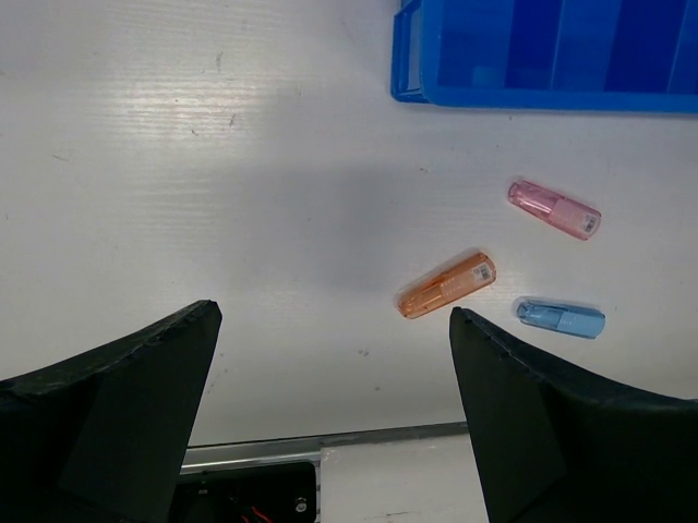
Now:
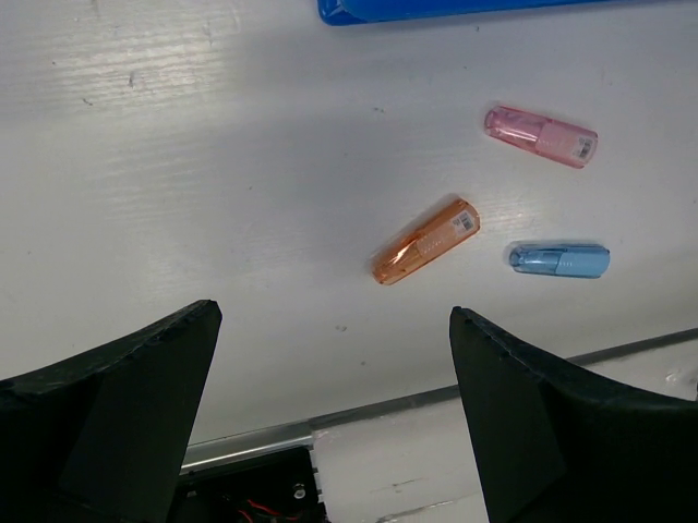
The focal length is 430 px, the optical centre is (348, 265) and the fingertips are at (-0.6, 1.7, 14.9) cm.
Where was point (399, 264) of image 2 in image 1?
[423, 301]
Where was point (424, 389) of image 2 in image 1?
[429, 422]
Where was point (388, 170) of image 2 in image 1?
[424, 220]
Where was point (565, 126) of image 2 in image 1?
[575, 204]
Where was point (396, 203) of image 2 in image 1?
[427, 248]
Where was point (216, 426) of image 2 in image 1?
[233, 430]
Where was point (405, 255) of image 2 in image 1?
[429, 294]
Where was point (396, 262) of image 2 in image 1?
[421, 299]
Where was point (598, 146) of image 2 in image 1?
[601, 224]
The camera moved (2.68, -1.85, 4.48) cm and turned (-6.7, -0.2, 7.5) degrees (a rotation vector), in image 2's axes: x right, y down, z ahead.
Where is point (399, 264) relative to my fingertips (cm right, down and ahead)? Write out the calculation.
Same point in image 1: (423, 301)
Lens distortion: small
With the camera's turn undone = (423, 301) rotated by (6.7, 0.2, -7.5) degrees = (425, 241)
Shift in x = 425 - 399 = 26 px
Pixels from centre = 425 - 348 = 77 px
Depth = (focal length · move right - pixels from centre · move ahead) / shift = (430 · 2.68 - 77 · 4.48) / 26 = (1152.4 - 344.96) / 26 = 807.44 / 26 = 31.1 cm
Right of the camera = (x - centre x) · depth / focal length = (399 - 348) · 31.1 / 430 = 3.7 cm
Down from the camera = (y - centre y) · depth / focal length = (264 - 265) · 31.1 / 430 = -0.1 cm
From the fingertips = (right, down, depth) - fingertips = (3.7, -0.1, 31.1) - (-0.6, 1.7, 14.9) = (4.3, -1.8, 16.2) cm
Would the fingertips close on that exact spot? no
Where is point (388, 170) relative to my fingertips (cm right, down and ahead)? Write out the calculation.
Same point in image 1: (424, 220)
Lens distortion: small
With the camera's turn undone = (424, 220) rotated by (6.7, 0.2, -7.5) degrees = (417, 158)
Shift in x = 417 - 388 = 29 px
Pixels from centre = 417 - 348 = 69 px
Depth = (focal length · move right - pixels from centre · move ahead) / shift = (430 · 2.68 - 69 · 4.48) / 29 = (1152.4 - 309.12) / 29 = 843.28 / 29 = 29.1 cm
Right of the camera = (x - centre x) · depth / focal length = (388 - 348) · 29.1 / 430 = 2.7 cm
Down from the camera = (y - centre y) · depth / focal length = (170 - 265) · 29.1 / 430 = -6.4 cm
From the fingertips = (right, down, depth) - fingertips = (2.7, -6.4, 29.1) - (-0.6, 1.7, 14.9) = (3.3, -8.1, 14.2) cm
Would the fingertips close on that exact spot? no
